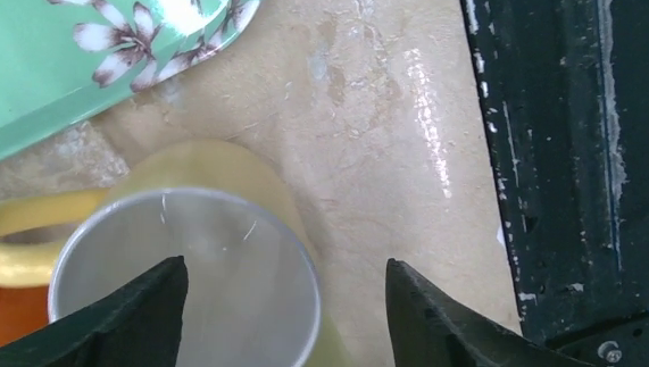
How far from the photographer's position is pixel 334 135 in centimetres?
24.0

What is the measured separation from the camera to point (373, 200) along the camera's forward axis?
25.6 cm

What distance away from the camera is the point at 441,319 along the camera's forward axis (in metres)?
0.096

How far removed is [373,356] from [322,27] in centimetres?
19.0

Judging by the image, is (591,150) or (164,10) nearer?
(164,10)

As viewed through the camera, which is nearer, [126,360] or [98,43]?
[126,360]

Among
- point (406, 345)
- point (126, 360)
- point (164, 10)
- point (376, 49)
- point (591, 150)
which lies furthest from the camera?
point (591, 150)

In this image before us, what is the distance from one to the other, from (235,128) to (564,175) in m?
0.175

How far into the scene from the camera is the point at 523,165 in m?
0.260

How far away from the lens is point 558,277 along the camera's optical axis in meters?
0.290

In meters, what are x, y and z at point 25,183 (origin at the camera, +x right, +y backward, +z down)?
(-0.140, -0.223, 0.000)

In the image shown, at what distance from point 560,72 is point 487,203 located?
0.249ft

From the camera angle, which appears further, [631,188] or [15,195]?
[631,188]

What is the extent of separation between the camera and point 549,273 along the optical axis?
28.8 cm

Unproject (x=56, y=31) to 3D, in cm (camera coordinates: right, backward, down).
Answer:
(-11.2, -20.1, -6.4)

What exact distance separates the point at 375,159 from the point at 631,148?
0.453 ft

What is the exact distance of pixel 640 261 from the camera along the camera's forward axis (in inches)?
11.41

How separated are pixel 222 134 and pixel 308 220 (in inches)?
2.48

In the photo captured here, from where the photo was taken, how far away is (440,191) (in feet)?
0.855

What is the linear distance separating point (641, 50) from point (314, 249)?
0.191 m

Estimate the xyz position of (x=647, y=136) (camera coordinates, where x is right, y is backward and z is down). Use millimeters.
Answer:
(170, -260, -25)

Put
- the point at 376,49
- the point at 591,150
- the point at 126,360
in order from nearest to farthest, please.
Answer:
the point at 126,360 → the point at 376,49 → the point at 591,150

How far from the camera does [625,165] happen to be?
0.265m
